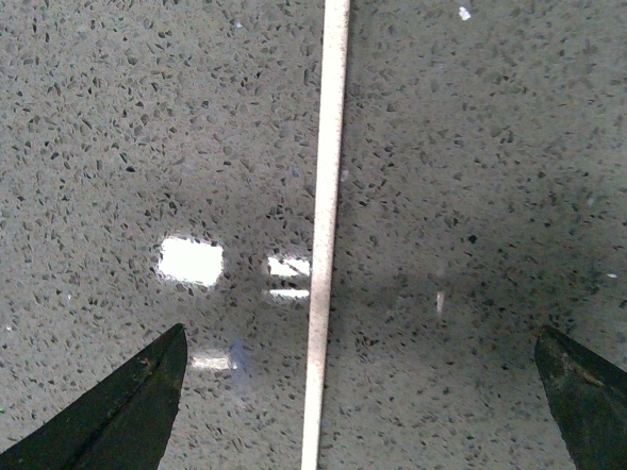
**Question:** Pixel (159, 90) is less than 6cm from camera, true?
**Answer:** no

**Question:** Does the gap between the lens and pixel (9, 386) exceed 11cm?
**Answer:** yes

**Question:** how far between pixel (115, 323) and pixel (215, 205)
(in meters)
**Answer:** approx 0.055m

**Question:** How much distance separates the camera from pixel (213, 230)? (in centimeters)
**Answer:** Close to 13.7cm.

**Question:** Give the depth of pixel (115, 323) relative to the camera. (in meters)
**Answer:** About 0.145m.

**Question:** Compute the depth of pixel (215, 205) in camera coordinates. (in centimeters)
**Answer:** Roughly 13.6cm from the viewpoint.

